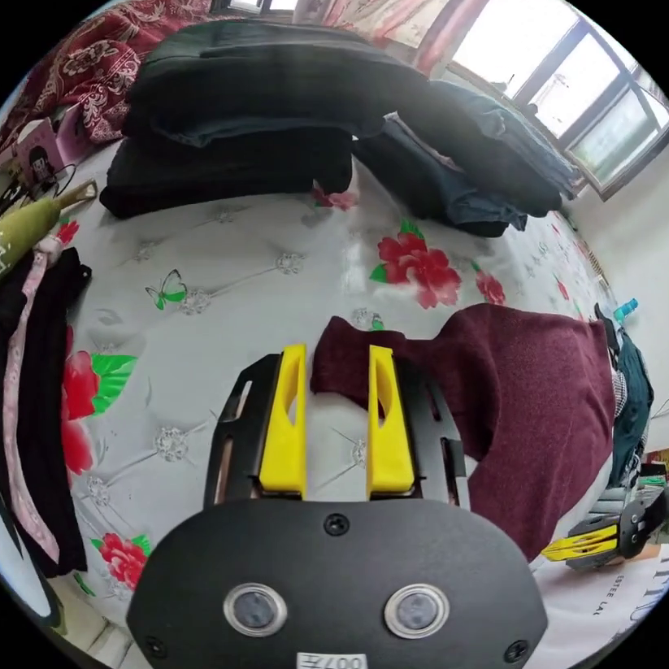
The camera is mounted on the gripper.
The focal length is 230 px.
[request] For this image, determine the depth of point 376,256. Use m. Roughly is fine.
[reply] 0.28 metres
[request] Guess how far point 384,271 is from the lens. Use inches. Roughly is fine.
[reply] 11 inches
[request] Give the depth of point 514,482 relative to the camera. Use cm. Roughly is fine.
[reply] 20 centimetres
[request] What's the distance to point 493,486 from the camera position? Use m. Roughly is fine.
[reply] 0.20 metres
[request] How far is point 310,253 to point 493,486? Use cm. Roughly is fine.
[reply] 36 centimetres
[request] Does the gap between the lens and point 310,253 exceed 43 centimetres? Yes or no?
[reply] no
